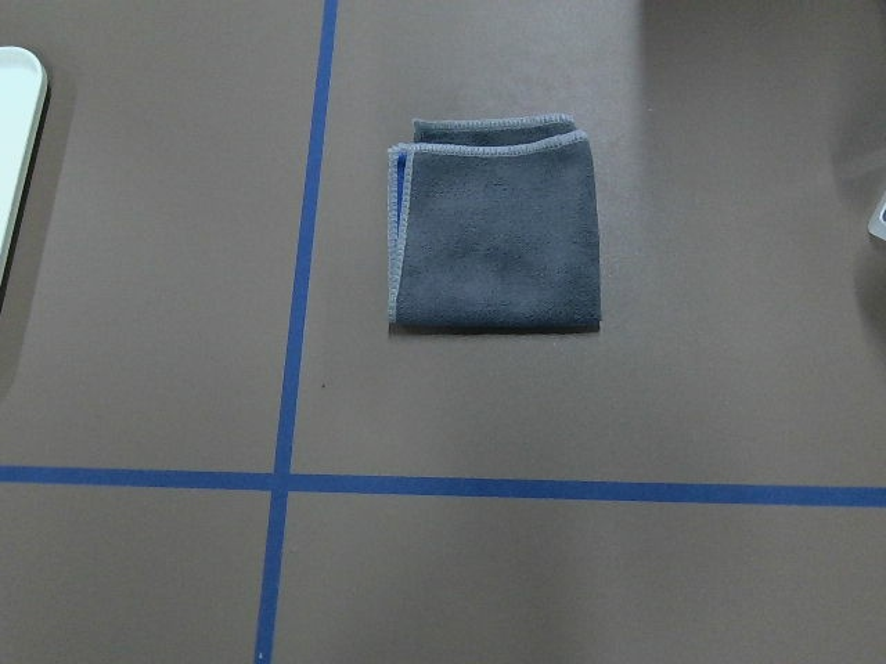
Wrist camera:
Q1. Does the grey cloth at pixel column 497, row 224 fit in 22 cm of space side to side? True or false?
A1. True.

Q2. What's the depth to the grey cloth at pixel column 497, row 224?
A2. Somewhere near 38.7 cm.

